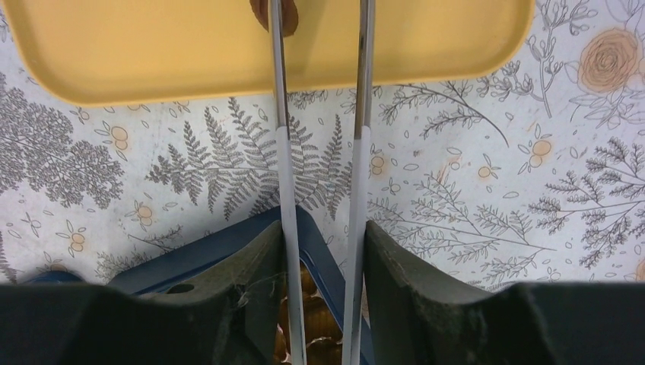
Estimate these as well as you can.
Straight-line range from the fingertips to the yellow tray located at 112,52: 18 centimeters.
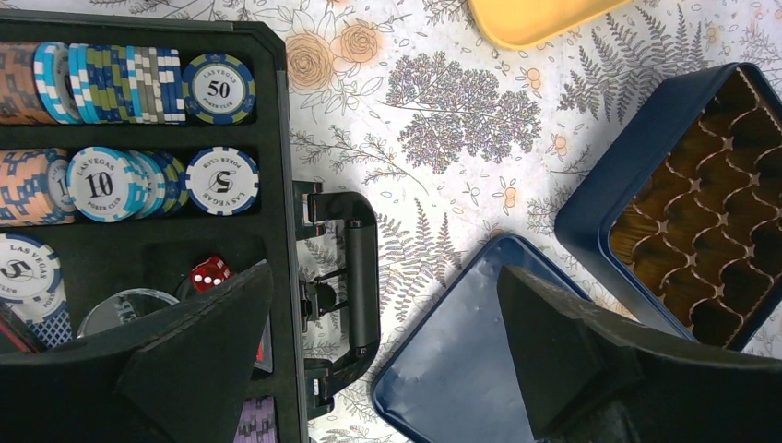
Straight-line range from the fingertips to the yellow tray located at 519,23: 26 centimeters.
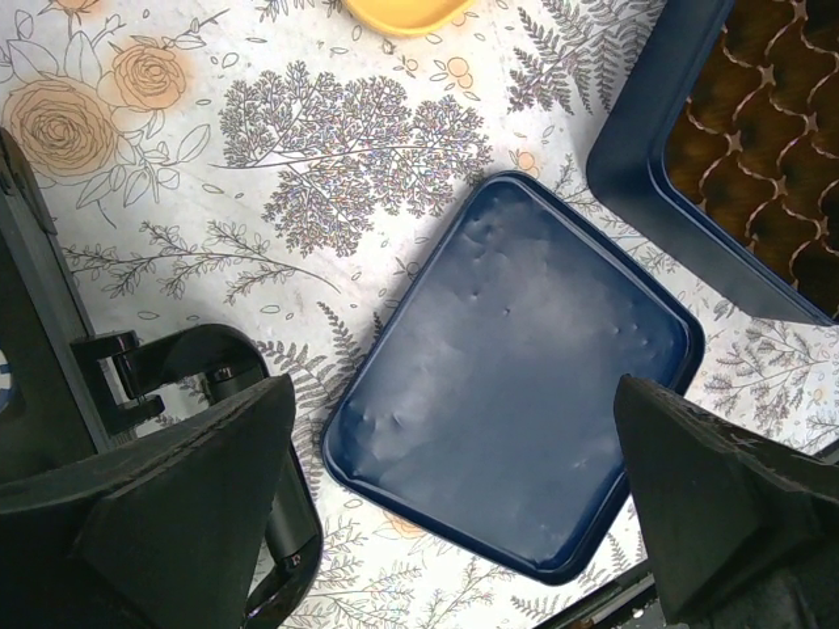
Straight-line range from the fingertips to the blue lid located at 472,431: 17 centimeters.
